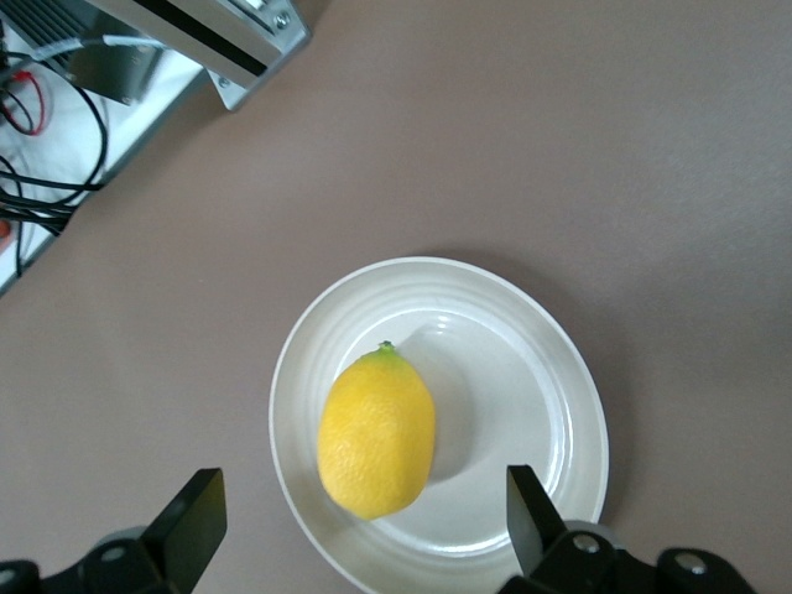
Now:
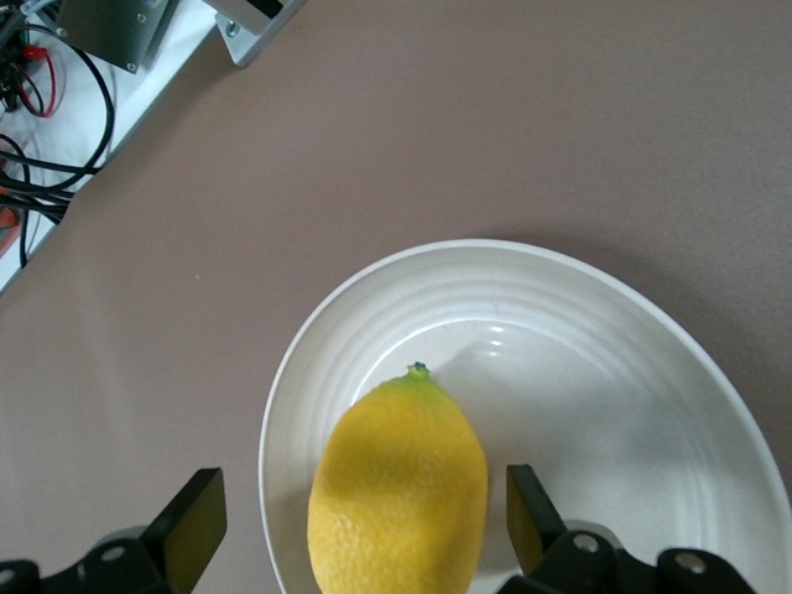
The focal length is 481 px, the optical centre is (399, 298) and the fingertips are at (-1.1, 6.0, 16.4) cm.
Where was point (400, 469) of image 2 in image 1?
[379, 408]
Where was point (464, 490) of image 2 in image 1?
[420, 420]
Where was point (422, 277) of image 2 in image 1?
[386, 281]
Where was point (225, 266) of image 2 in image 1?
[225, 272]
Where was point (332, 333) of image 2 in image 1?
[320, 322]
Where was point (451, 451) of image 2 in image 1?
[411, 397]
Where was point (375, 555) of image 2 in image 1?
[366, 461]
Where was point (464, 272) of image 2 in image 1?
[415, 278]
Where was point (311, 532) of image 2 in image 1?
[321, 455]
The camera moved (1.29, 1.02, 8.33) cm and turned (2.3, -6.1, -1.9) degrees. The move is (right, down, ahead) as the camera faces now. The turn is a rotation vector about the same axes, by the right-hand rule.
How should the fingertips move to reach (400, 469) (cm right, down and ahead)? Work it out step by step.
Match in image 1: (379, 408)
Lens distortion: small
With the camera's turn undone = (379, 408) rotated by (-2.3, 6.1, 1.9) degrees = (426, 429)
Disparity in y = 429 - 469 = -40 px
Pixels from centre = 429 - 298 = 131 px
Depth = (focal length * move down - pixels from centre * move ahead) / disparity = (481 * 1.02 - 131 * 8.33) / (-40) = (490.62 - 1091.23) / (-40) = -600.61 / (-40) = 15.0 cm
Right of the camera = (x - centre x) * depth / focal length = (400 - 399) * 15.0 / 481 = 0.0 cm
Down from the camera = (y - centre y) * depth / focal length = (469 - 298) * 15.0 / 481 = 5.3 cm
From the fingertips = (right, down, depth) - fingertips = (0.0, 5.3, 15.0) - (-1.1, 6.0, 16.4) = (1.1, -0.7, -1.4) cm
If I closed now, would that point be between the fingertips? yes
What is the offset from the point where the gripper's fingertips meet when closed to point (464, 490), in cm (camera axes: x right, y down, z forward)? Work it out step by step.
Match in image 1: (420, 420)
Lens distortion: small
With the camera's turn undone = (420, 420) rotated by (-2.3, 6.1, 1.9) degrees = (468, 444)
Disparity in y = 444 - 490 = -46 px
Pixels from centre = 444 - 298 = 146 px
Depth = (focal length * move down - pixels from centre * move ahead) / disparity = (481 * 1.02 - 146 * 8.33) / (-46) = (490.62 - 1216.18) / (-46) = -725.56 / (-46) = 15.8 cm
Right of the camera = (x - centre x) * depth / focal length = (464 - 399) * 15.8 / 481 = 2.1 cm
Down from the camera = (y - centre y) * depth / focal length = (490 - 298) * 15.8 / 481 = 6.3 cm
From the fingertips = (right, down, depth) - fingertips = (2.1, 6.3, 15.8) - (-1.1, 6.0, 16.4) = (3.2, 0.3, -0.6) cm
If I closed now, would that point be between the fingertips? maybe
